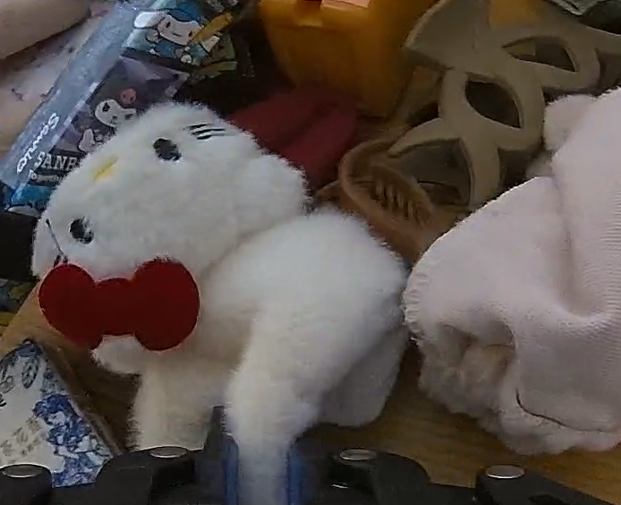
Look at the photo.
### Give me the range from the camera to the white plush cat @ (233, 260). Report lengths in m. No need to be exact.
The camera is 0.15 m from the white plush cat @ (233, 260).

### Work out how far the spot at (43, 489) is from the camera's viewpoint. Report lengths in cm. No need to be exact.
It's roughly 8 cm from the lens.

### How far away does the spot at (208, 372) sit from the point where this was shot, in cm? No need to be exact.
Somewhere near 15 cm.

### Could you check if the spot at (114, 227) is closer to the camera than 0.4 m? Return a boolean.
True

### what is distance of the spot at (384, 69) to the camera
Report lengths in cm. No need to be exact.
Somewhere near 19 cm.

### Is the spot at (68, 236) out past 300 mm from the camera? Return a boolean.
False

